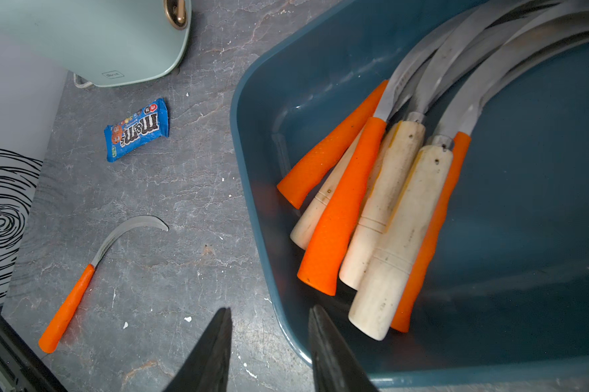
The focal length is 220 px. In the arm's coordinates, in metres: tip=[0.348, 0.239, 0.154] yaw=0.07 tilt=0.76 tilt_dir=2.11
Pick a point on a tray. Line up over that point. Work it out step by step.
Tray: pixel (528, 234)
Going straight down, the gripper lands at: (316, 284)
Gap right in the picture ≈ 0.149 m
Gap up in the picture ≈ 0.037 m
Picture right, in the arm's axes = (cos(yaw), sin(yaw)) = (cos(0.07), sin(0.07)) = (0.998, 0.070)
Picture up, in the arm's axes = (-sin(yaw), cos(yaw)) = (-0.070, 0.998)
Move = gap right * picture right + gap up * picture up = 0.149 * (0.998, 0.070) + 0.037 * (-0.070, 0.998) = (0.146, 0.047) m
New position = tip + move = (0.348, 0.239) + (0.146, 0.047) = (0.494, 0.286) m
Length of the move = sqrt(0.146^2 + 0.047^2) = 0.153 m
Lined up before the move (within 0.02 m)? 0.153 >= 0.02, so no
